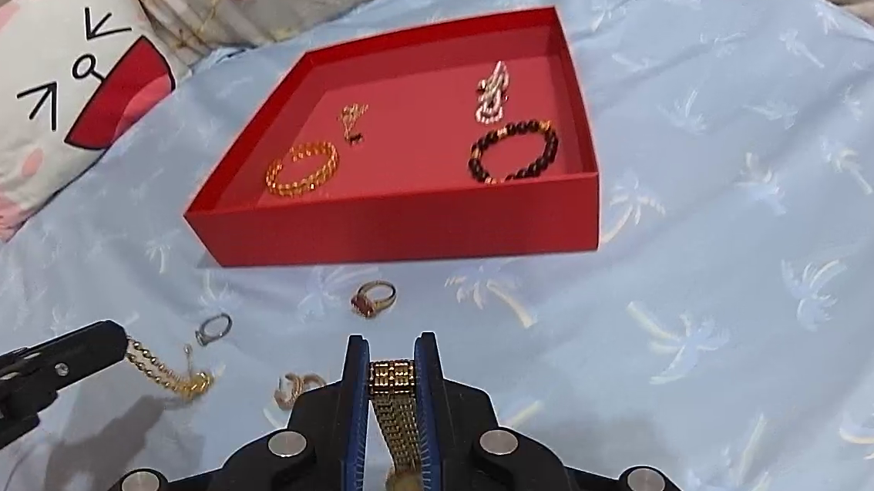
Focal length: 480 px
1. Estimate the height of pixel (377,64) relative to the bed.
Its height is 2.0 centimetres.
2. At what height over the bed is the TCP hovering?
The drop is 7.5 centimetres.
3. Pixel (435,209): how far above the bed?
It's 3.7 centimetres up.
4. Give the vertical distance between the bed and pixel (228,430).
It's 0.0 centimetres up.
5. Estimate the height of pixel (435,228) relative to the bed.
It's 2.3 centimetres up.
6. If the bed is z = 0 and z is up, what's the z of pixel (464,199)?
It's 4.1 centimetres up.
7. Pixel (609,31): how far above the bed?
Its height is 1.8 centimetres.
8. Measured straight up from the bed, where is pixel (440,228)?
It's 2.3 centimetres up.
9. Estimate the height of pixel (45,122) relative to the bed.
Its height is 9.4 centimetres.
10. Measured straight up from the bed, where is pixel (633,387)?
It's 0.0 centimetres up.
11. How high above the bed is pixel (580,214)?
It's 2.7 centimetres up.
